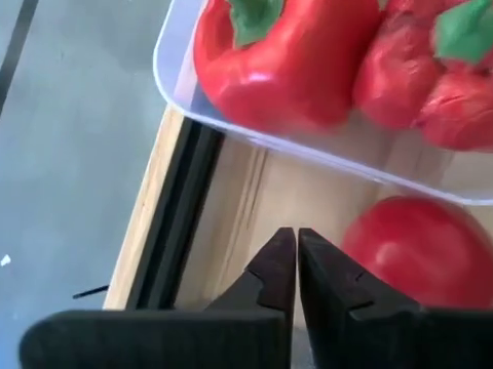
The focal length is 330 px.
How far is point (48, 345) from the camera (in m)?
0.035
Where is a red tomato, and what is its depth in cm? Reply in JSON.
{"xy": [417, 241], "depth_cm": 12.3}
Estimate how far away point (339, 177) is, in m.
0.186
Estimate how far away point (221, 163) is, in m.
0.201
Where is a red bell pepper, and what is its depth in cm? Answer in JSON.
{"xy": [280, 47], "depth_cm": 11.1}
